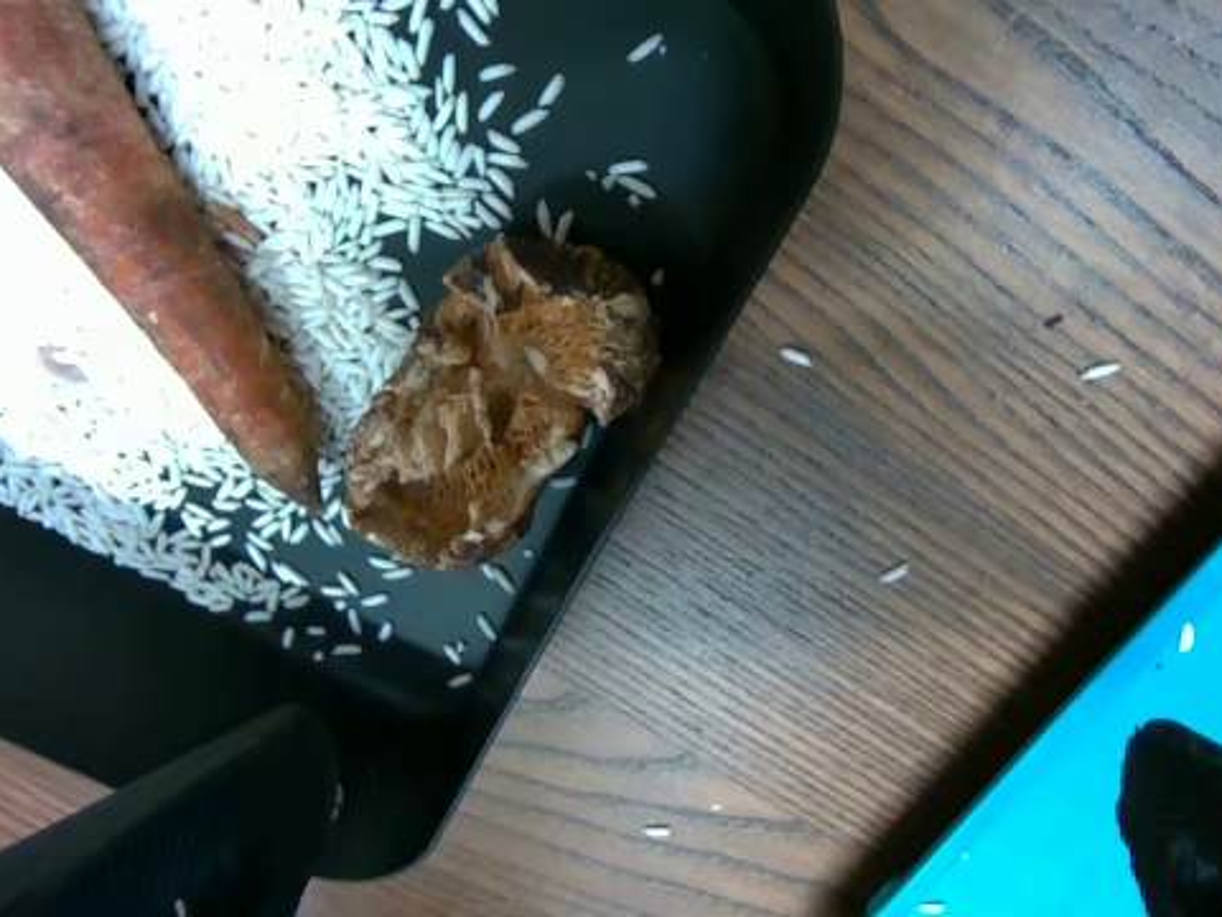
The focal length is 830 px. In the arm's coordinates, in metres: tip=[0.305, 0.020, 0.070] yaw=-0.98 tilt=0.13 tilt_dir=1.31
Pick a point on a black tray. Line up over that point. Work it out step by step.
Black tray: at (70, 653)
Spot straight below the gripper: (760, 493)
Offset right in the image: about -0.144 m
Offset up in the image: about -0.035 m
Image right, in the arm's axes = (cos(yaw), sin(yaw)) = (cos(-0.98), sin(-0.98)) = (0.557, -0.830)
Image up, in the arm's axes = (-sin(yaw), cos(yaw)) = (0.830, 0.557)
Move = offset right * image right + offset up * image up = -0.144 * (0.557, -0.830) + (-0.035) * (0.830, 0.557) = (-0.109, 0.100) m
New position = tip + move = (0.305, 0.020) + (-0.109, 0.100) = (0.196, 0.120) m
Length of the move = sqrt((-0.109)^2 + 0.100^2) = 0.148 m
Lined up before moving (within 0.02 m)? 0.148 >= 0.02, so no
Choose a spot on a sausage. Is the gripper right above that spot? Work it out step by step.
Sausage: at (11, 62)
Spot straight below the gripper: (760, 493)
Offset right in the image: about -0.115 m
Offset up in the image: about 0.077 m
Image right, in the arm's axes = (cos(yaw), sin(yaw)) = (cos(-0.98), sin(-0.98)) = (0.557, -0.830)
Image up, in the arm's axes = (-sin(yaw), cos(yaw)) = (0.830, 0.557)
Move = offset right * image right + offset up * image up = -0.115 * (0.557, -0.830) + 0.077 * (0.830, 0.557) = (0.000, 0.138) m
New position = tip + move = (0.305, 0.020) + (0.000, 0.138) = (0.305, 0.158) m
Length of the move = sqrt(0.000^2 + 0.138^2) = 0.138 m
Lined up (within 0.02 m)? 0.138 >= 0.02, so no
